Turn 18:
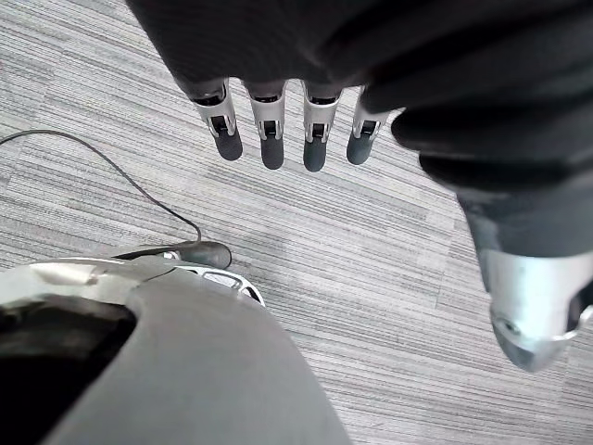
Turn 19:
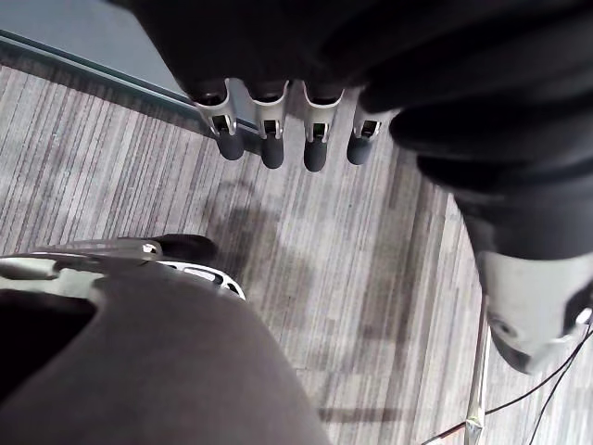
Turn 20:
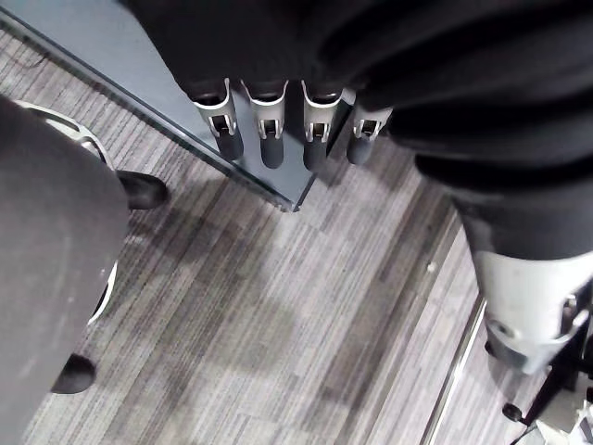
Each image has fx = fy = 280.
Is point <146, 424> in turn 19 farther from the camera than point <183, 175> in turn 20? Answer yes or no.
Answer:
No.
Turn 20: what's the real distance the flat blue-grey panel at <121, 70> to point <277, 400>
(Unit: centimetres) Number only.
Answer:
71.9
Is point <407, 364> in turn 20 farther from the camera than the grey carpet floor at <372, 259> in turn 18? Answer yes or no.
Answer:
Yes.
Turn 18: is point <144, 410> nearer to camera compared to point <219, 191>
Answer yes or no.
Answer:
Yes.
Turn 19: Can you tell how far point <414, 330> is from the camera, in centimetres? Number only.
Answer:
77.7
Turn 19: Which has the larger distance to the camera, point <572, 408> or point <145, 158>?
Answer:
point <572, 408>
